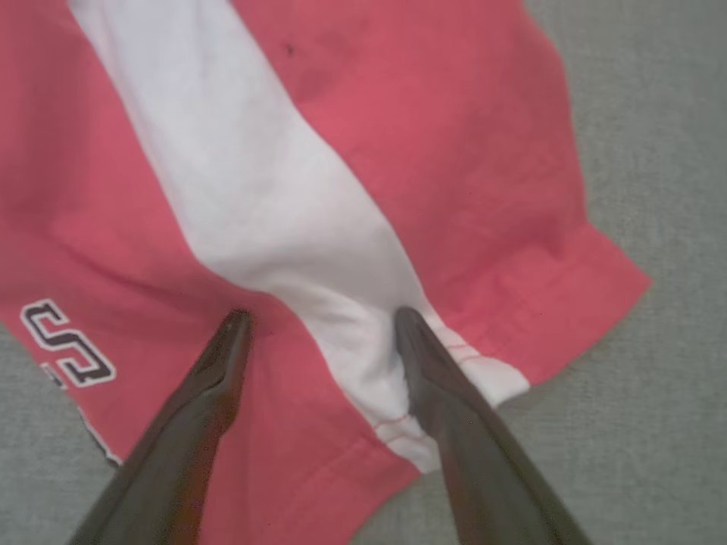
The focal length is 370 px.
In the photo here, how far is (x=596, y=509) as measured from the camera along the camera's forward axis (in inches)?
4.34

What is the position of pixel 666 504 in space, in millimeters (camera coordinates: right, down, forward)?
(92, 71, 115)

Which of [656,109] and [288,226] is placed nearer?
[288,226]

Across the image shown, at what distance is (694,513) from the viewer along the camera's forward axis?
11.7 cm

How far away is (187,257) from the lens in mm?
80

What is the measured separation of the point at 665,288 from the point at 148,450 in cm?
15.2

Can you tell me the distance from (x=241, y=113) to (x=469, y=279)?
70mm

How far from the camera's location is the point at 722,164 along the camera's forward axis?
14.3 centimetres

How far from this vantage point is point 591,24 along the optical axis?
0.147 m

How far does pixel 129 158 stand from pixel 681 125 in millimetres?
182

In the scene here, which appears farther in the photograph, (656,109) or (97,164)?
(656,109)

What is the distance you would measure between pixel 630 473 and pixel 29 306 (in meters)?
0.174

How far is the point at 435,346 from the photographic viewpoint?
0.287ft

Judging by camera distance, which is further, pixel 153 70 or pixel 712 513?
pixel 712 513

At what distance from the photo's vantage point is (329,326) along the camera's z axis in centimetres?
9.1

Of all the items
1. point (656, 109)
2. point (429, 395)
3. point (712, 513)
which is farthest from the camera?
point (656, 109)

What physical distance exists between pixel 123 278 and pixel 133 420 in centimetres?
3.7

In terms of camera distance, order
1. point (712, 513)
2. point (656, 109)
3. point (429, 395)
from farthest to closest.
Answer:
point (656, 109) > point (712, 513) > point (429, 395)

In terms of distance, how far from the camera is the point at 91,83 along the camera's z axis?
8.5 cm

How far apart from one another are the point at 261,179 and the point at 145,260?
33 millimetres

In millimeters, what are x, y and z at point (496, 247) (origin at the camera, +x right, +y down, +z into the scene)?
(34, -6, 101)

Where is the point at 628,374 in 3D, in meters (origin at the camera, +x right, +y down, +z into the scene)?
(0.081, 0.031, 0.119)

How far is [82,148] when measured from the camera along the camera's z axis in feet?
0.280
